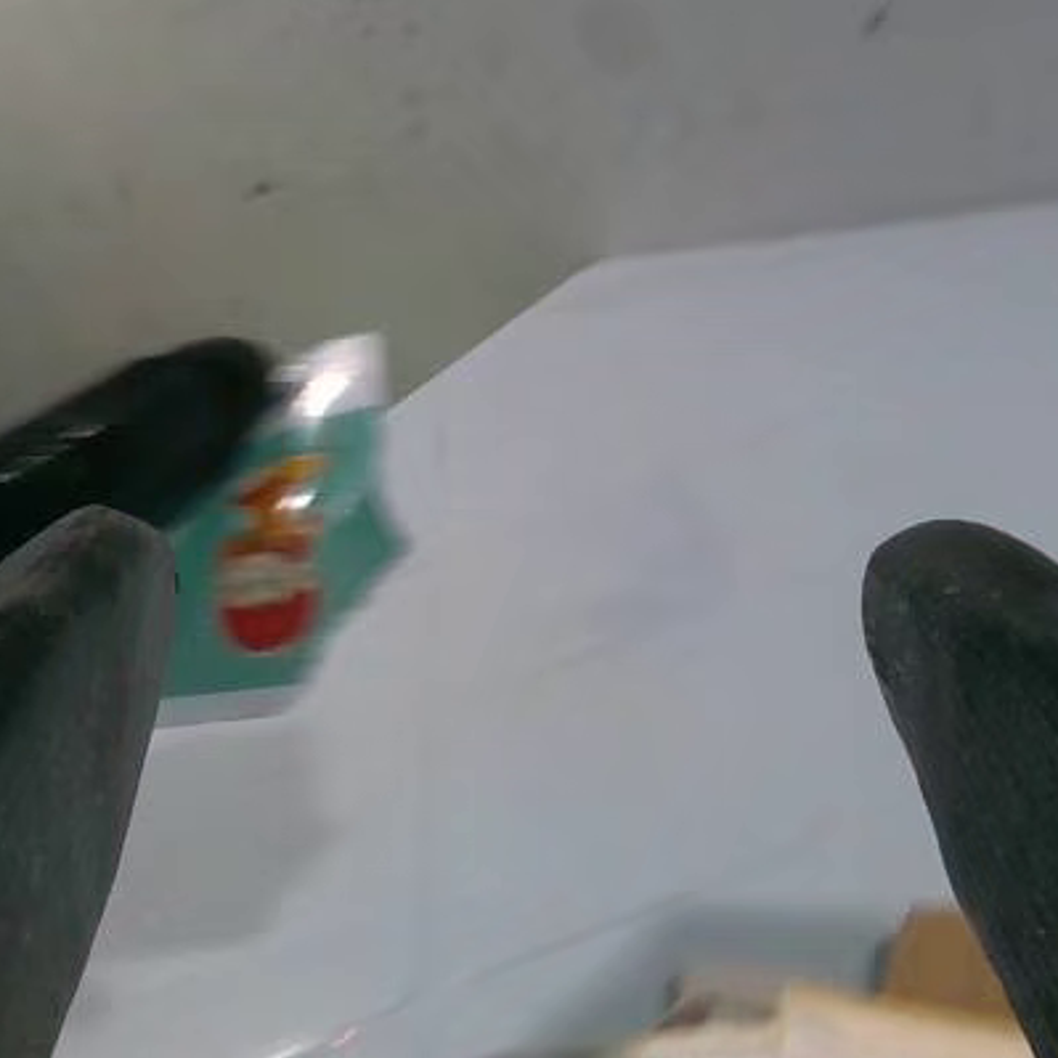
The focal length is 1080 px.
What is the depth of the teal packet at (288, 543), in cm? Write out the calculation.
Real span ≈ 3.7 cm
Edge pixels: (212, 493), (362, 593)
Span in the image = √((362 − 212)² + (593 − 493)²) = 180 px
Distance from the camera = focal length × real span ÷ span in the image = 1080 × 3.7 ÷ 180 = 22.2 cm
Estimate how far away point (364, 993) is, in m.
0.266
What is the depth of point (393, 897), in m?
0.293
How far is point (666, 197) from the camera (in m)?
0.809
